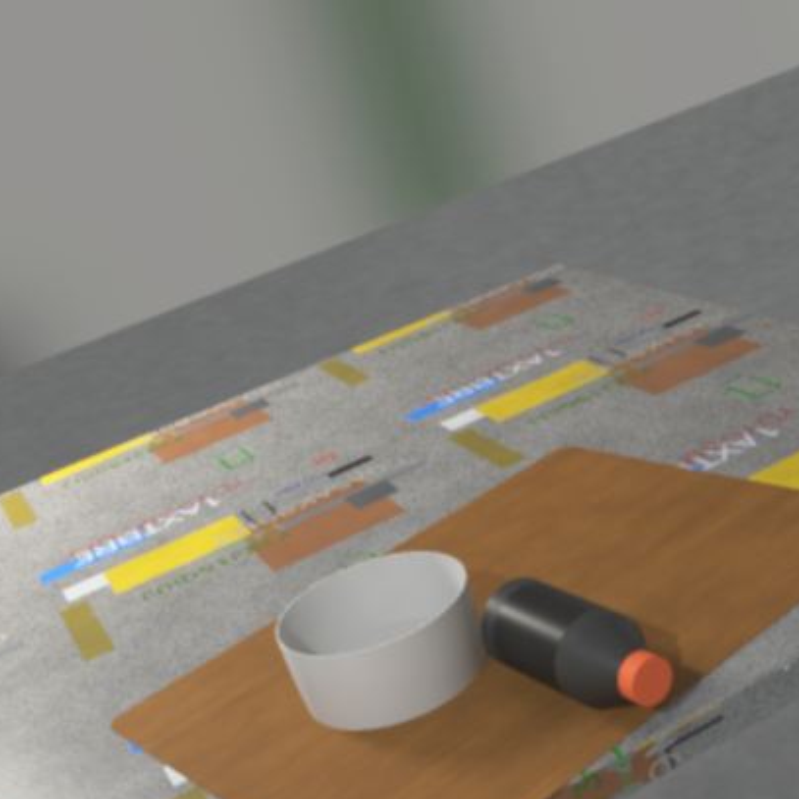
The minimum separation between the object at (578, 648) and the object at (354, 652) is 1.6 centimeters.
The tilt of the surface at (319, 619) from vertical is 2 deg.
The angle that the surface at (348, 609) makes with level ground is 87 deg.
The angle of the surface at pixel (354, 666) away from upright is 1 deg.
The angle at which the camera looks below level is 18 deg.
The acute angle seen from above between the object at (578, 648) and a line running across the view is 59 deg.
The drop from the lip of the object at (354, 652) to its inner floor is 5.2 centimeters.
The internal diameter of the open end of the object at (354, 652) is 13.1 centimeters.
